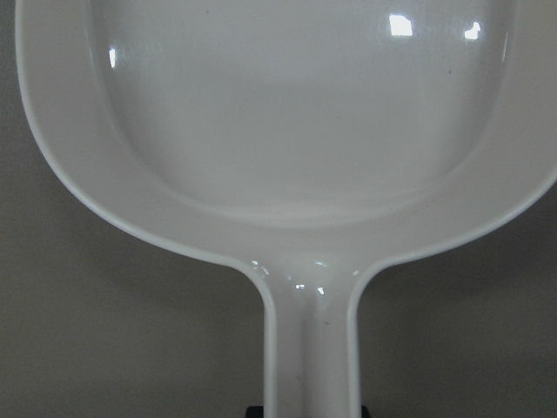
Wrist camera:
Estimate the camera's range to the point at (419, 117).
18.9 centimetres.
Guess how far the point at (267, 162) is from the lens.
18.8 centimetres.
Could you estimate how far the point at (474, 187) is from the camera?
16.2 centimetres.
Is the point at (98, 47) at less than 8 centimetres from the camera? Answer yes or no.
No.
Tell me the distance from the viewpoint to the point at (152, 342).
19.7 centimetres.
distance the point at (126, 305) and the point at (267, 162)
9.7 centimetres.
